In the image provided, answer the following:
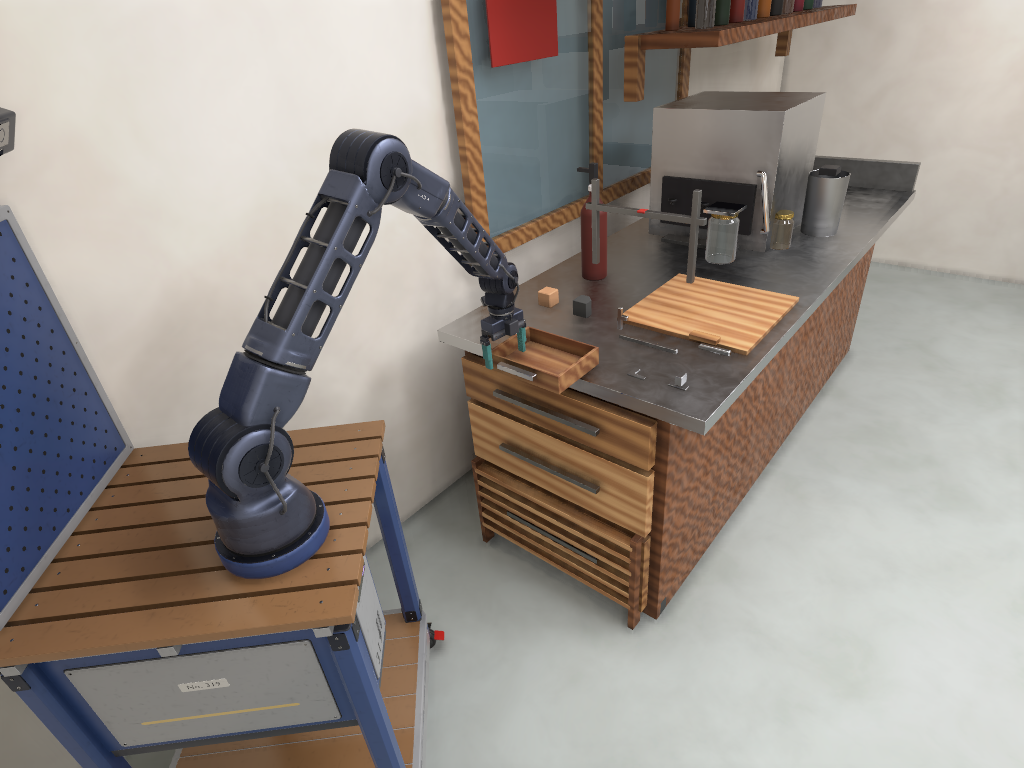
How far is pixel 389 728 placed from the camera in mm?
1219

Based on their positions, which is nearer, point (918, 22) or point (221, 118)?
point (221, 118)

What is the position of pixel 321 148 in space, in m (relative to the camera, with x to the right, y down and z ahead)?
(-0.516, -0.639, 1.639)

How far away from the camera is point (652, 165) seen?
2.352m

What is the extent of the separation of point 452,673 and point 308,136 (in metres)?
1.568

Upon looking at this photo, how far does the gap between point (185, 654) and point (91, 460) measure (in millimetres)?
510

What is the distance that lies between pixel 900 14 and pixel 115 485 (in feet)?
14.447

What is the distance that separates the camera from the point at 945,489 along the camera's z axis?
89.11 inches

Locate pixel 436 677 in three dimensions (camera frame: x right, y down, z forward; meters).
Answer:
(-0.223, 0.867, 1.786)

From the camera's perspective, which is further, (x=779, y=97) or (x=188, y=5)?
(x=779, y=97)

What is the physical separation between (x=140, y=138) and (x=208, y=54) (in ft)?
0.818

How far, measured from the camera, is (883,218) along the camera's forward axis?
2.430 m

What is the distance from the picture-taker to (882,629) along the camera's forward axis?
5.910 ft

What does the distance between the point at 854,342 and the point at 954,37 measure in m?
1.806

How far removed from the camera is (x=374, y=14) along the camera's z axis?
5.396 feet

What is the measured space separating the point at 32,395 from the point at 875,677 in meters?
2.144

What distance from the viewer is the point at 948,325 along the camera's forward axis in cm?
329.6

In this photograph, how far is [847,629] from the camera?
181.1cm

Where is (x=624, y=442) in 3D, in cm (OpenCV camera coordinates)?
(29.0, 15.1, 156.0)

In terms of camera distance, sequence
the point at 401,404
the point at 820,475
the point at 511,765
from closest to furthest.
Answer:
the point at 511,765
the point at 401,404
the point at 820,475

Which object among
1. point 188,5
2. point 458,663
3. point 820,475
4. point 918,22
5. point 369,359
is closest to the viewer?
point 188,5

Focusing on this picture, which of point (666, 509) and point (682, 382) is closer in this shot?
point (682, 382)

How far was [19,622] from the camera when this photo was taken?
1.033m
